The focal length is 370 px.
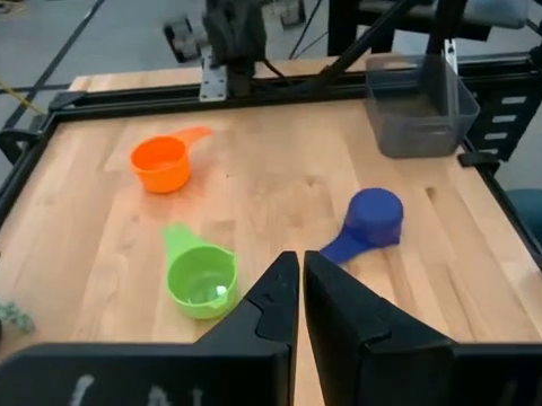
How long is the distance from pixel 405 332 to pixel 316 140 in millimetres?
603

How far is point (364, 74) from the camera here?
751 mm

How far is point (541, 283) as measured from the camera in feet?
1.44

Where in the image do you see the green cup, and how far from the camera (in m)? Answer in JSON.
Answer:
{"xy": [200, 280], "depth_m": 0.455}

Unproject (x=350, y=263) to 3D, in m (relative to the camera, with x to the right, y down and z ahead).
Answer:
(0.102, 0.078, 0.471)

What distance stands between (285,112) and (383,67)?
0.20 metres

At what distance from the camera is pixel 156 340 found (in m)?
0.41

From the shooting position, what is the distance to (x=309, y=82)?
709 mm

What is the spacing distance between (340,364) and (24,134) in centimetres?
75.1

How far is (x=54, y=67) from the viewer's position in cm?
277.7

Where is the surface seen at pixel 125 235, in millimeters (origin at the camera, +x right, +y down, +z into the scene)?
(-208, 46, 522)

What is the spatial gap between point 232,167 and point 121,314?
28.2 centimetres

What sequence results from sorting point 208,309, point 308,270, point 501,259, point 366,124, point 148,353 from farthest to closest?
point 366,124 > point 501,259 > point 208,309 > point 308,270 > point 148,353

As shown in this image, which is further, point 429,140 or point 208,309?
point 429,140

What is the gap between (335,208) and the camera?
536 mm

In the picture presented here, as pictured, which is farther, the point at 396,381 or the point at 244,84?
the point at 244,84

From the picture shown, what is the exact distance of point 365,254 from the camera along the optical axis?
480mm

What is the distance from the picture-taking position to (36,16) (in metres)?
3.52
